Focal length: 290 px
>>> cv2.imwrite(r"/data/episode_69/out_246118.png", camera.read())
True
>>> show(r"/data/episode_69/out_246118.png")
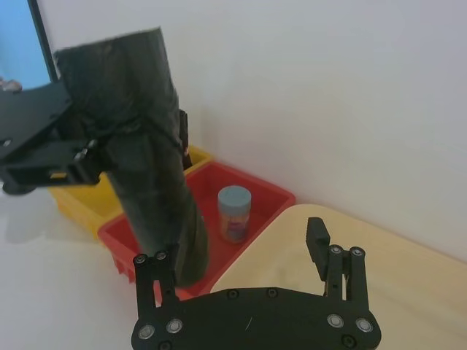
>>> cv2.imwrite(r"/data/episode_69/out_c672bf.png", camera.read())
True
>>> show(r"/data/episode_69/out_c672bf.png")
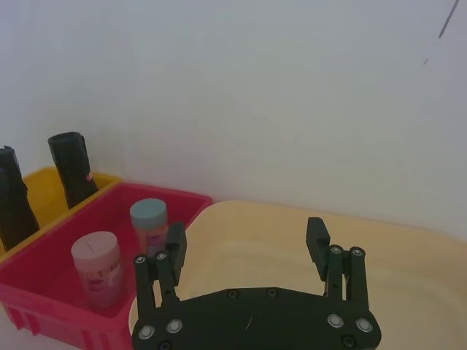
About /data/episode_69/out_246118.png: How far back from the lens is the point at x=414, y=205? 0.355 meters
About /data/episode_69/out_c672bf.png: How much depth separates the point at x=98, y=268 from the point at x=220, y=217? 0.114 meters
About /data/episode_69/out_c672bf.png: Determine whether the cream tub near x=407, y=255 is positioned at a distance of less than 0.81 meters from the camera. yes
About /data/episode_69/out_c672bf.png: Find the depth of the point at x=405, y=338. 0.320 meters
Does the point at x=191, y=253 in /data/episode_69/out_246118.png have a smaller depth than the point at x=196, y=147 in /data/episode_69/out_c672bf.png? yes
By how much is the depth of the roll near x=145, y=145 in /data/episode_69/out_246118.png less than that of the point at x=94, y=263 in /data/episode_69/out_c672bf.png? 0.160 meters
